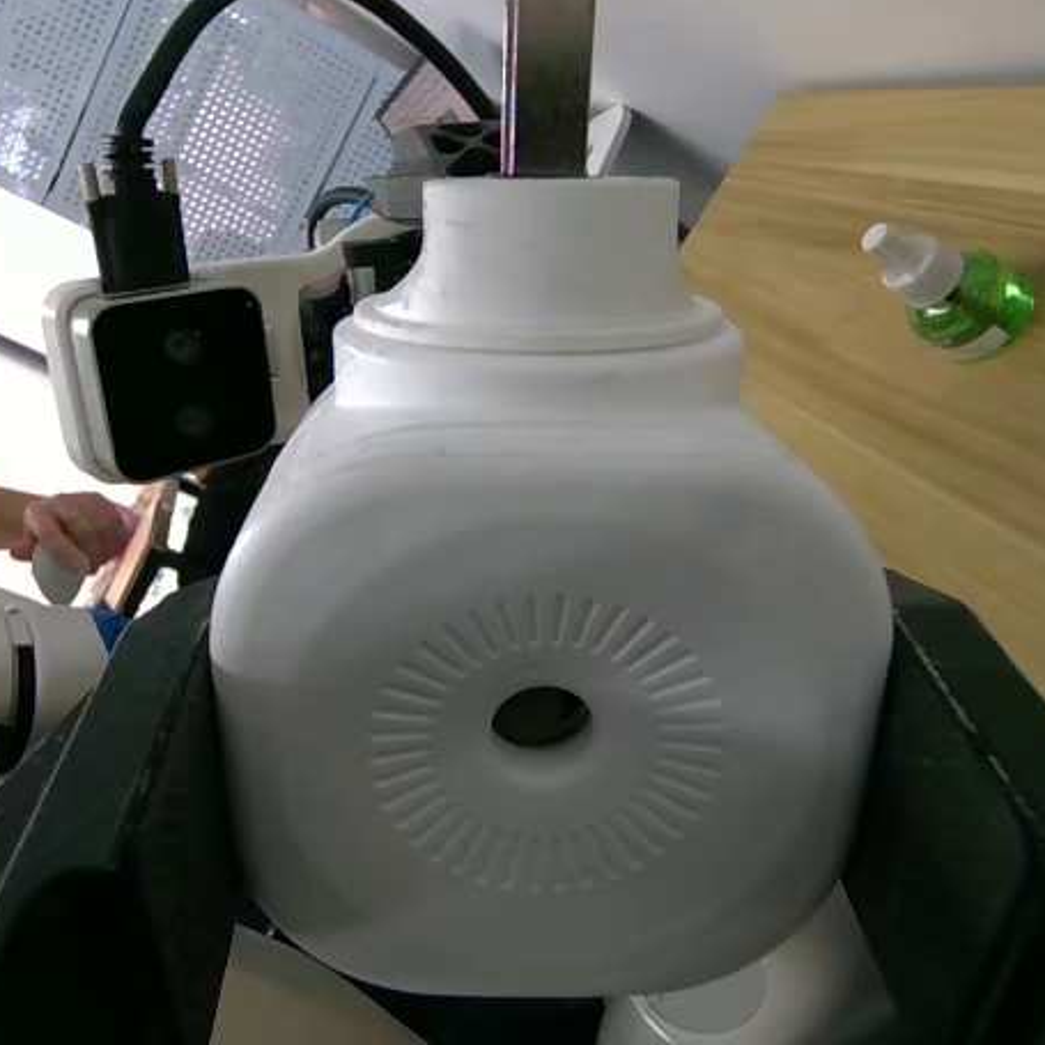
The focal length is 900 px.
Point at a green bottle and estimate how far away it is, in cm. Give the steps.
Position in the image: (968, 304)
Edges: (865, 245), (1021, 332)
Apparent size = √((1021 - 865)² + (332 - 245)²) = 179 px
Physical size ≈ 7.7 cm
Distance from the camera = focal length × physical size / apparent size = 900 × 7.7 / 179 = 38.7 cm
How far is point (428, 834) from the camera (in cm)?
7.8
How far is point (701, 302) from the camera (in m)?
0.077
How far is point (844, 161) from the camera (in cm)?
53.9
